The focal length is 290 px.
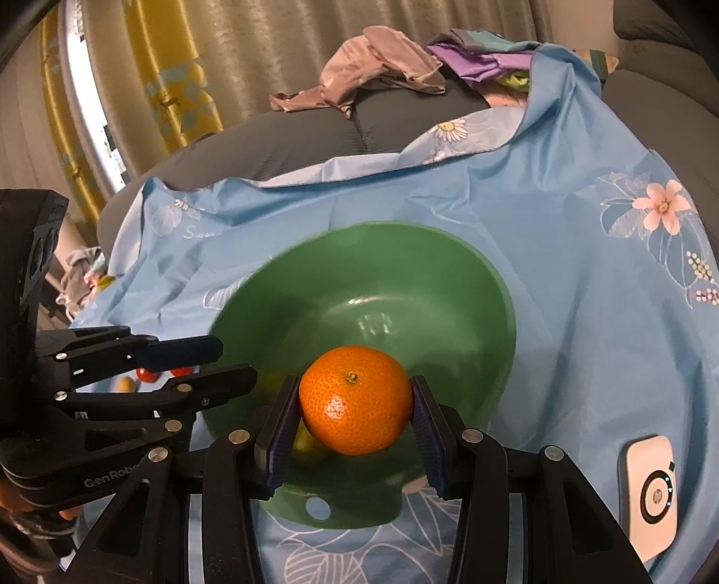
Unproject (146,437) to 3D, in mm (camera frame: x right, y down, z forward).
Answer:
(-73, 48, 68)

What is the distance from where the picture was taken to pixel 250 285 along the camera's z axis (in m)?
0.223

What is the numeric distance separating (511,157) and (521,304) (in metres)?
0.315

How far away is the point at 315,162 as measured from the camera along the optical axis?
51.4cm

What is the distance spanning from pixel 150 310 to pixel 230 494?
38.6cm

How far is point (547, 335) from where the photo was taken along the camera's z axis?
0.678 ft

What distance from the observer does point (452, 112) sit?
1.493ft

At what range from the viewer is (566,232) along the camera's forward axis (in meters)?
0.311

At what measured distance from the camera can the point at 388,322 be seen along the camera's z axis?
0.249 meters

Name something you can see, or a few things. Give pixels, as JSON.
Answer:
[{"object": "yellow patterned drape", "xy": [172, 84]}]

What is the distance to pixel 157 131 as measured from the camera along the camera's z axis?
760mm

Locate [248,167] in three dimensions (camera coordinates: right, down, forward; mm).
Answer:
(-221, -254, 508)

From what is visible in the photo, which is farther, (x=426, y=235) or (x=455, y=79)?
(x=455, y=79)

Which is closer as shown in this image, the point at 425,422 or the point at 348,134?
the point at 425,422

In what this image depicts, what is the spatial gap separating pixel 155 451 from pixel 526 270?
0.331 m

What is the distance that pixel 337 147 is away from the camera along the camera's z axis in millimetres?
510

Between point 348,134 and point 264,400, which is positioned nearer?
point 264,400

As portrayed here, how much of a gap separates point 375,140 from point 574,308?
17.87 inches
